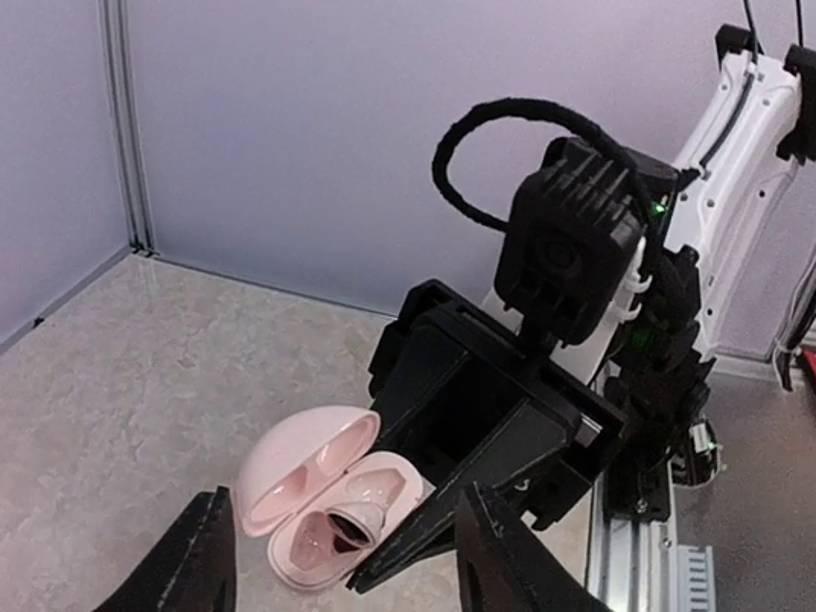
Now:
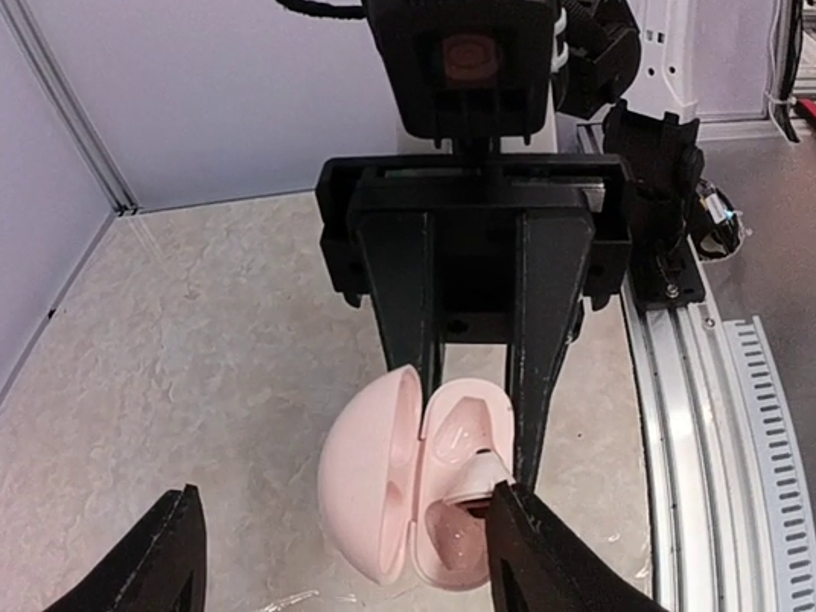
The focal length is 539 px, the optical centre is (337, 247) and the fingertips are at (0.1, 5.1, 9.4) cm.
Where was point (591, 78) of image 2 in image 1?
[661, 349]
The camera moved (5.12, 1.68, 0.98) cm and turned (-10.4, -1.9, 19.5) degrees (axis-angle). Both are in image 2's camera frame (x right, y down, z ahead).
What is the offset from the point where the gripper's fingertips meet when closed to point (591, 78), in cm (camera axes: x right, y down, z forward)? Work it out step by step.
Same point in image 1: (661, 349)
Lens distortion: too large to triangulate
Estimated depth ≈ 22.2 cm
Right of the camera ≈ 11.7 cm
Down from the camera ≈ -7.8 cm
Offset = (right, down, depth) - fingertips = (11.7, -7.8, 22.2) - (0.1, 5.1, 9.4) = (11.6, -12.9, 12.8) cm
Between the fingers? no
